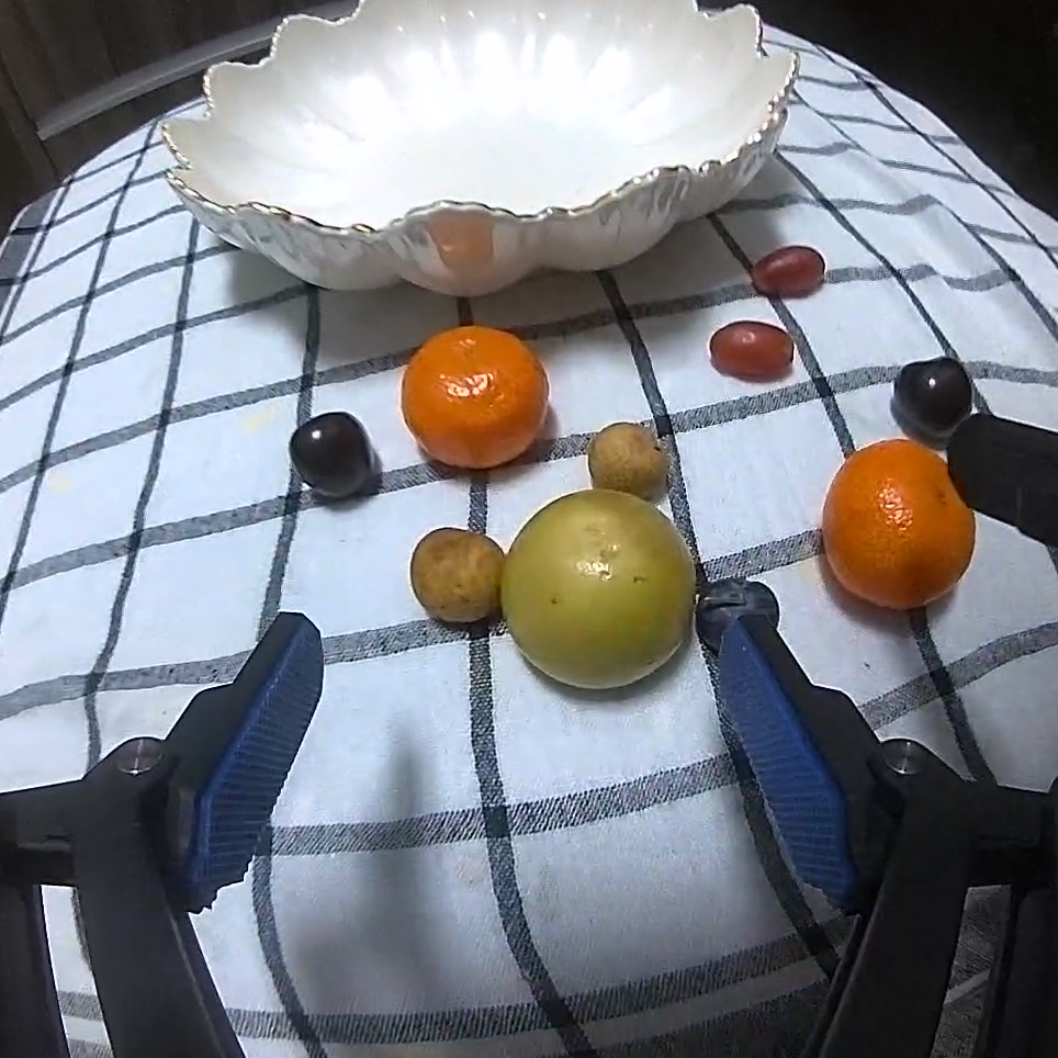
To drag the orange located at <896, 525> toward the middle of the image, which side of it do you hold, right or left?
Left.

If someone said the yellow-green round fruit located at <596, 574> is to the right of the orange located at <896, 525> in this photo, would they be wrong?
Yes.

